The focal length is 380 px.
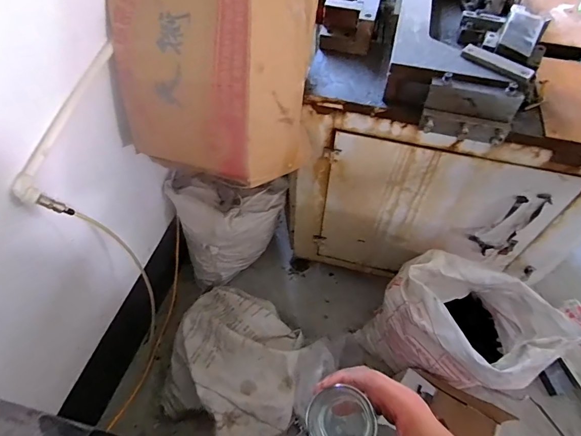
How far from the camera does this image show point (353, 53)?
1.086 metres

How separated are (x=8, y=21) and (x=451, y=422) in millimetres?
1570

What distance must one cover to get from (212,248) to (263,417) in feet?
1.983

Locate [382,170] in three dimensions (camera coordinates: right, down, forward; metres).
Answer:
(0.280, -0.144, 1.141)

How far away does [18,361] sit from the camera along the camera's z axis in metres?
0.856

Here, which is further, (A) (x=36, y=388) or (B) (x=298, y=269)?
(B) (x=298, y=269)

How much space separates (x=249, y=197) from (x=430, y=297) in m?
0.683

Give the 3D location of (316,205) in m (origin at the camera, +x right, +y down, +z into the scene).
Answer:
(0.094, -0.046, 1.336)

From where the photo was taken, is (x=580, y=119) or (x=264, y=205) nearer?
(x=580, y=119)

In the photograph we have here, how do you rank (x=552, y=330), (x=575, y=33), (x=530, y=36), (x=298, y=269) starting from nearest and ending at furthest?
(x=530, y=36) < (x=552, y=330) < (x=575, y=33) < (x=298, y=269)

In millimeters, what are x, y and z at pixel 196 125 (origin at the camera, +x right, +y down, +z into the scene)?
(-224, -220, 905)

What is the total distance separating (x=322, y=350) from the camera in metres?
1.344

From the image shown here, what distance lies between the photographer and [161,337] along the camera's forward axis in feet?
5.069

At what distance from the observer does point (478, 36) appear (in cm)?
110.9

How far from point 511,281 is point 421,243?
331mm

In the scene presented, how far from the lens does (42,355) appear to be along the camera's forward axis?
0.931m

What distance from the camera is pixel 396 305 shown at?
46.28 inches

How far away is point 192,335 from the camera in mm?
1369

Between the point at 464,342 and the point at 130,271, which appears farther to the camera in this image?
the point at 130,271

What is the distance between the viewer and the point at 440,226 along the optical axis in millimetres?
1261

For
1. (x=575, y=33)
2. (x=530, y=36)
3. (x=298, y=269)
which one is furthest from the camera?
(x=298, y=269)

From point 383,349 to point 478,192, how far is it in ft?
2.299

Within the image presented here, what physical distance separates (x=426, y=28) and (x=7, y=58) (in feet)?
3.178
